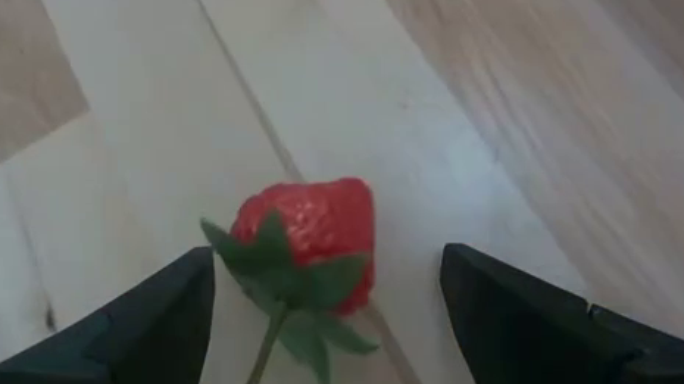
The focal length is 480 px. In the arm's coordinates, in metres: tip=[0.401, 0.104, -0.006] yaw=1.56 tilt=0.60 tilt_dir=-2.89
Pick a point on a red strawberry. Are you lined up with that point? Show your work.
Red strawberry: pixel (305, 244)
Where the gripper would land, going straight down: (331, 262)
Offset right in the picture ≈ -0.004 m
Offset up in the picture ≈ 0.003 m
Picture right, in the arm's axes = (cos(yaw), sin(yaw)) = (cos(1.56), sin(1.56)) = (0.011, 1.000)
Picture up, in the arm's axes = (-sin(yaw), cos(yaw)) = (-1.000, 0.011)
Move = offset right * picture right + offset up * picture up = -0.004 * (0.011, 1.000) + 0.003 * (-1.000, 0.011) = (-0.003, -0.004) m
New position = tip + move = (0.401, 0.104) + (-0.003, -0.004) = (0.398, 0.100) m
Distance to move = sqrt((-0.003)^2 + (-0.004)^2) = 0.005 m
Lined up (within 0.02 m)? 0.005 < 0.02, so yes
